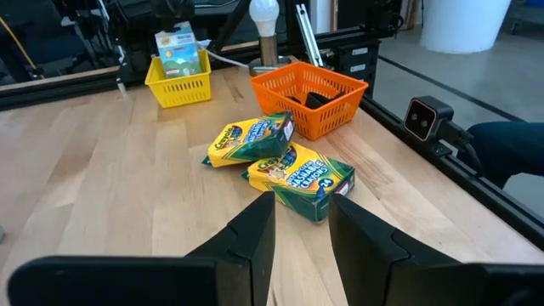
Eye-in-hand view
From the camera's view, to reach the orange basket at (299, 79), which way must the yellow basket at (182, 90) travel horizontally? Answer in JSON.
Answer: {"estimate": "right"}
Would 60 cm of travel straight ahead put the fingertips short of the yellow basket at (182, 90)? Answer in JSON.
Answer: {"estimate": false}
